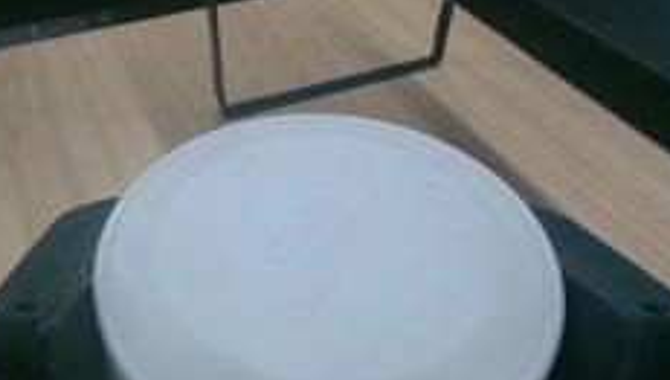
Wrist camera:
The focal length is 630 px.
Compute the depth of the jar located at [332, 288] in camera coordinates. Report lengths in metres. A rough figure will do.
0.08 m
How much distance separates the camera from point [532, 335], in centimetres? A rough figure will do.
8 cm
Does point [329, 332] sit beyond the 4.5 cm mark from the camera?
yes
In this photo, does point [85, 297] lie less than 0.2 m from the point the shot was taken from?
yes
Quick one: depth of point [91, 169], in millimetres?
543 mm
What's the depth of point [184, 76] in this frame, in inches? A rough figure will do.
26 in
